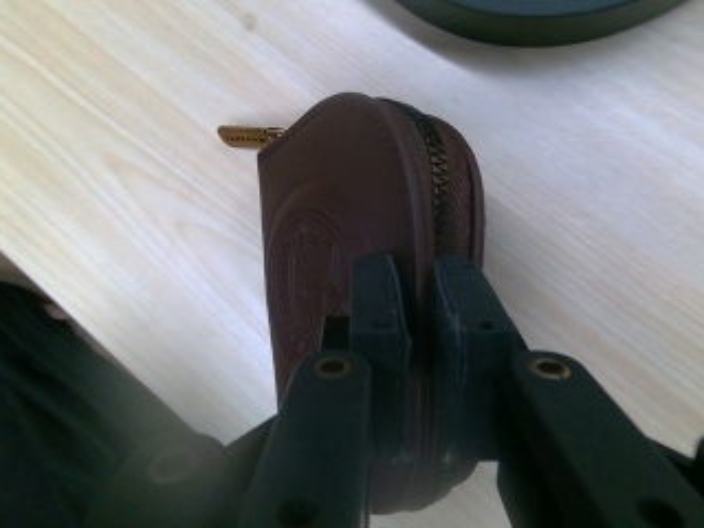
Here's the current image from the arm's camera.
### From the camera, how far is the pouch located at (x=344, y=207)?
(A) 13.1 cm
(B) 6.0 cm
A

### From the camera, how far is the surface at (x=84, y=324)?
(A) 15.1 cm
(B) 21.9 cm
B

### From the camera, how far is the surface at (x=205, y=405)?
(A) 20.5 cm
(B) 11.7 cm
A

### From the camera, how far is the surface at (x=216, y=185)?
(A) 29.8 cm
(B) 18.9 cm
B

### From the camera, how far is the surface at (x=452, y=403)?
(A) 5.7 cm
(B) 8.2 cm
B

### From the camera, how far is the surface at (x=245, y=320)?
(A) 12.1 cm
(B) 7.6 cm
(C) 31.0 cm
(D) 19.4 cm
D

